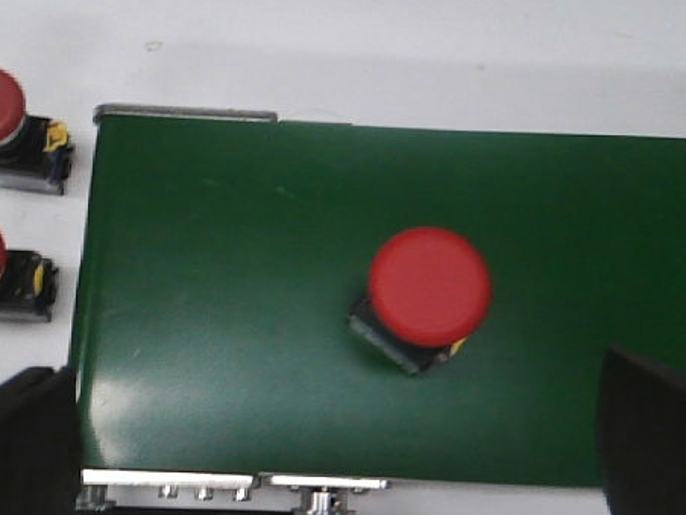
<question>Which has the lower depth value, the point at (392, 207) or the point at (317, 114)?</question>
<answer>The point at (392, 207).</answer>
<question>Of the two, the point at (141, 15) and the point at (381, 439), which one is farther back?</question>
<answer>The point at (141, 15).</answer>
<question>Which one's further back, the point at (147, 218) or the point at (317, 2)?</question>
<answer>The point at (317, 2).</answer>
<question>distance from camera to the point at (462, 53), in m?</question>
<answer>0.410 m.</answer>
<question>What distance is there between the point at (317, 2) and the point at (392, 207), in m?</question>
<answer>0.163 m.</answer>
